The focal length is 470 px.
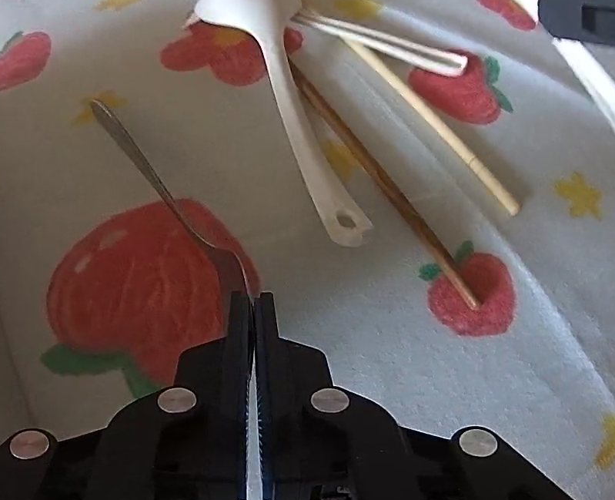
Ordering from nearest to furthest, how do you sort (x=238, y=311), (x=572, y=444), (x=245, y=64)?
(x=238, y=311) → (x=572, y=444) → (x=245, y=64)

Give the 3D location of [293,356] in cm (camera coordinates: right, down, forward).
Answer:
(-0.3, 2.2, 9.8)

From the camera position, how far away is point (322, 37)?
0.221 m

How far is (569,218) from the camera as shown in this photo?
0.178 meters

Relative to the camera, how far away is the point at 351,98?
202 mm

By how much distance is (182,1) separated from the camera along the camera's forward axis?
23.4 centimetres

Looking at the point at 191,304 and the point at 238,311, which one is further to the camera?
the point at 191,304

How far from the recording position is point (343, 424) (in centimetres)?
7.6

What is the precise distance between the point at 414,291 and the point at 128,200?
0.373 feet

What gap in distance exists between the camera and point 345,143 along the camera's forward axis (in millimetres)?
190

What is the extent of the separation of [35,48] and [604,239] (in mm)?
305

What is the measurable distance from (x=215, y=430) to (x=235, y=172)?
124 mm

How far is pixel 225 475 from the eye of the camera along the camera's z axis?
68 millimetres

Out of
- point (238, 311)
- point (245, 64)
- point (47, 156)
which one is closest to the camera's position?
point (238, 311)

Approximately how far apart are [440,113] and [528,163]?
0.150 feet

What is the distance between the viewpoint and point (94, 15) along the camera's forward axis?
23.0cm

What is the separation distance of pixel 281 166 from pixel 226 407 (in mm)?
120

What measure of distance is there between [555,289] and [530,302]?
1.3 centimetres

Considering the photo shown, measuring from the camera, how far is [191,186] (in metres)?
0.180

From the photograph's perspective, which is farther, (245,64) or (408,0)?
(408,0)

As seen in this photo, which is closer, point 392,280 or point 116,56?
point 392,280

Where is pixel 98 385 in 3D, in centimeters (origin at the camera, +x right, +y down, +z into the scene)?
(-6.9, 4.8, 14.4)

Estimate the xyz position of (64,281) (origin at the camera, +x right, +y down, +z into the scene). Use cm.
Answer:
(-8.9, 1.4, 15.9)
